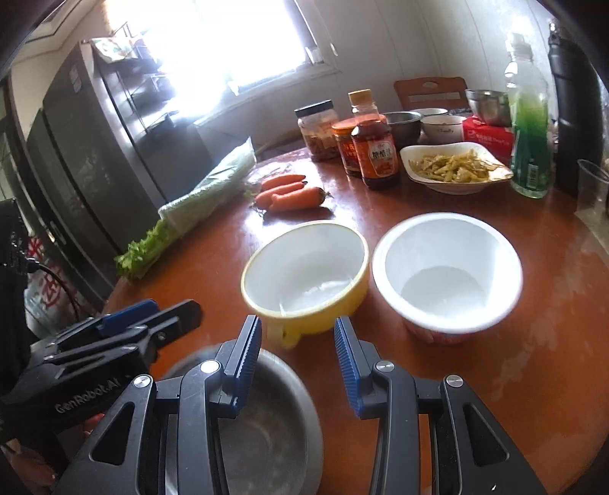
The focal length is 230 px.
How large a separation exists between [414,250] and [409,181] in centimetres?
20.8

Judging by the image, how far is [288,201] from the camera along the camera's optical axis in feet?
1.176

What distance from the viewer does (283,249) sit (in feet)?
0.775

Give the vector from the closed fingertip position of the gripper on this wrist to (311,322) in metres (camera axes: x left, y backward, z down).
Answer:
(-0.007, -0.028, 0.006)

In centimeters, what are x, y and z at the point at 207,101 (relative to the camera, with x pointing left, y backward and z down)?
(56.9, -111.4, -97.4)

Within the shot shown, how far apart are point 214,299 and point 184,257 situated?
0.171 metres

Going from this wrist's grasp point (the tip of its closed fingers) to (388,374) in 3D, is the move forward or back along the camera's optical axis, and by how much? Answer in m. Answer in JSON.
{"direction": "back", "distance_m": 0.057}

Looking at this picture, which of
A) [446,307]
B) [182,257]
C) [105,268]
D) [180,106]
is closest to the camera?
[446,307]

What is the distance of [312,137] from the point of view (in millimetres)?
496

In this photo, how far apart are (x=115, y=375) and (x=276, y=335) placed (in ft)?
0.386

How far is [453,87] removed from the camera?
748 millimetres

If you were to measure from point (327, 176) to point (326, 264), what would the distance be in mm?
270

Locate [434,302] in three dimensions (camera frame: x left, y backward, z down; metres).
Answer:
(-0.110, -0.169, 0.034)

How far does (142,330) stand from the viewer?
95mm

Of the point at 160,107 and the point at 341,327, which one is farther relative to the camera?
the point at 160,107

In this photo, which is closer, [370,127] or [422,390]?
[422,390]

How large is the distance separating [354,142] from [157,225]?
0.400 m

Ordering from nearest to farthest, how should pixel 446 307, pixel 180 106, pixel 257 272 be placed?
pixel 446 307 → pixel 257 272 → pixel 180 106

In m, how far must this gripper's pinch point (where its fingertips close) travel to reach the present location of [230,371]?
0.058

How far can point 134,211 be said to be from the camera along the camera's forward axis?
0.863 metres

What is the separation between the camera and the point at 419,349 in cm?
15.0

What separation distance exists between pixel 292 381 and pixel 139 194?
1.023 m

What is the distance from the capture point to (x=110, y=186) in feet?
2.526

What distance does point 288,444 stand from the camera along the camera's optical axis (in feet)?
0.411

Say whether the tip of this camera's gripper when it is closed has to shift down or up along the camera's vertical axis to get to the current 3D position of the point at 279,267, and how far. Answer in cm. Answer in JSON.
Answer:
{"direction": "up", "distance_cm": 3.0}

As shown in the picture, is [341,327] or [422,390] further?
[341,327]

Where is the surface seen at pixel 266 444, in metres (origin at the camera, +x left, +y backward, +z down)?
(0.025, -0.130, 0.133)
